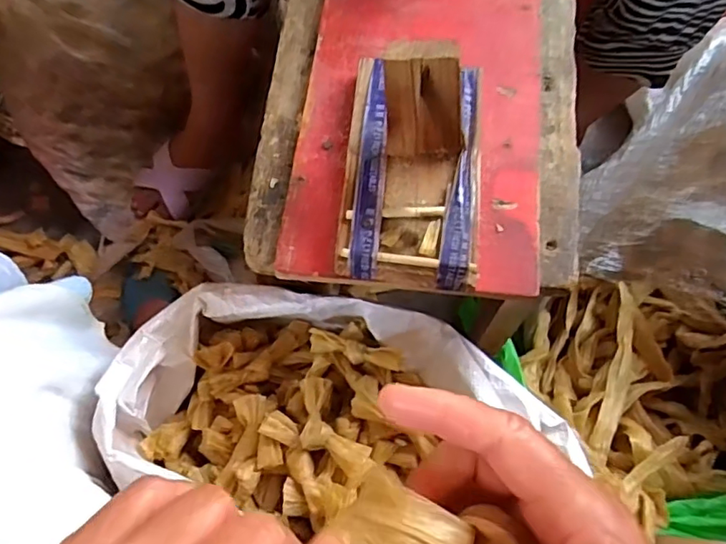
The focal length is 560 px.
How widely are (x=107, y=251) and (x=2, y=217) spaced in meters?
0.22

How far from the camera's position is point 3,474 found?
344 mm

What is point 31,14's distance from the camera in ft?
2.38

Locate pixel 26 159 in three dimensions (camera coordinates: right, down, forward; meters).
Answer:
(-0.557, -0.185, 0.923)

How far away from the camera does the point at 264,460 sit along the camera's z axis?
41.9cm

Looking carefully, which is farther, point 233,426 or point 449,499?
point 233,426

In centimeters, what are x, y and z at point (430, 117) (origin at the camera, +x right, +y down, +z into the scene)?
(4.1, -9.3, 33.6)

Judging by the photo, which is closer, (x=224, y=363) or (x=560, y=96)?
(x=560, y=96)

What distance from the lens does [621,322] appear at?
2.177 ft

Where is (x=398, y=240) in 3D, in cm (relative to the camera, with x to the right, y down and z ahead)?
(2.2, -1.9, 34.2)

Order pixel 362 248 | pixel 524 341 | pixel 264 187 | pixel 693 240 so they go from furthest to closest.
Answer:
pixel 524 341 → pixel 693 240 → pixel 264 187 → pixel 362 248

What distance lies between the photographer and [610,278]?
2.360ft

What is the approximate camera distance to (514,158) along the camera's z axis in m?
0.38

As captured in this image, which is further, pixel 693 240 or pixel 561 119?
pixel 693 240

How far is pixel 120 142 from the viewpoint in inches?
31.78

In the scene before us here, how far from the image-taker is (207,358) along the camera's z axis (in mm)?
451

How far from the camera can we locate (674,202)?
0.67 meters

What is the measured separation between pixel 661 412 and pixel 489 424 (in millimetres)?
591

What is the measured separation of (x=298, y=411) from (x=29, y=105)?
654 millimetres

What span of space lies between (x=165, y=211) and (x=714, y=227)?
0.70m

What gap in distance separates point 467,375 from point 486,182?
0.471 feet

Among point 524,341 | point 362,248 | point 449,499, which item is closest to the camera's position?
point 449,499

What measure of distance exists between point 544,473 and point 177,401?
0.37 meters
